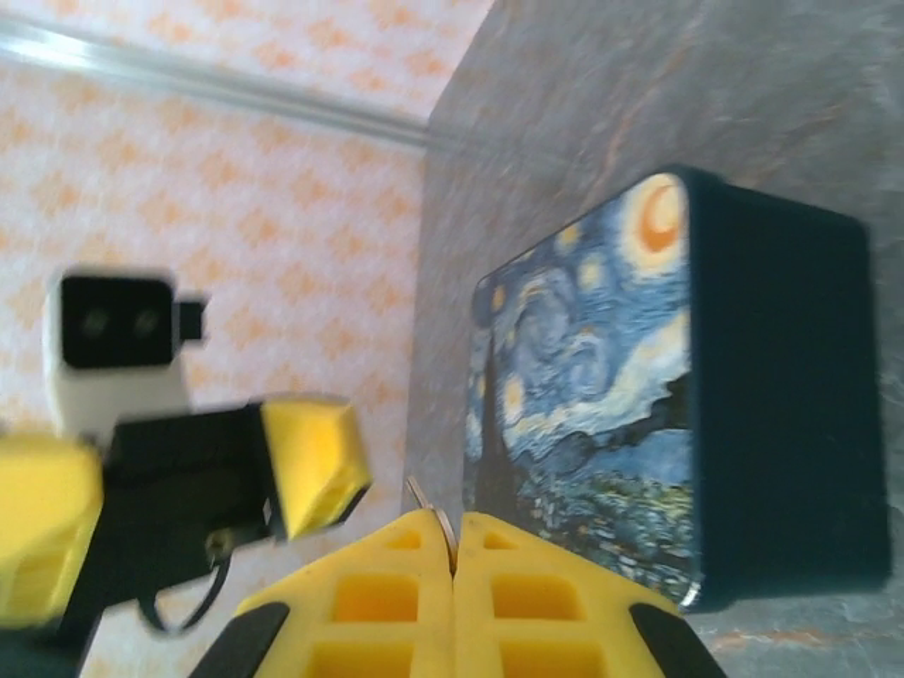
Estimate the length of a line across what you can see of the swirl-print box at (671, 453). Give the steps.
Physical size ≈ 12.2 cm
Opposite edges: (653, 175), (682, 604)
Apparent size = √((682 − 653)² + (604 − 175)²) = 430 px
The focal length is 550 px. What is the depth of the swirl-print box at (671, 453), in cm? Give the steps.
Depth = focal length × physical size ÷ apparent size = 550 × 12.2 ÷ 430 = 15.6 cm
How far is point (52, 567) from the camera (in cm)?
14.3
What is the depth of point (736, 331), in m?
0.152
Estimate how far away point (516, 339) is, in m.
0.253
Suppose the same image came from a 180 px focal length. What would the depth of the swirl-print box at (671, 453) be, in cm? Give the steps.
Depth = focal length × physical size ÷ apparent size = 180 × 12.2 ÷ 430 = 5.1 cm
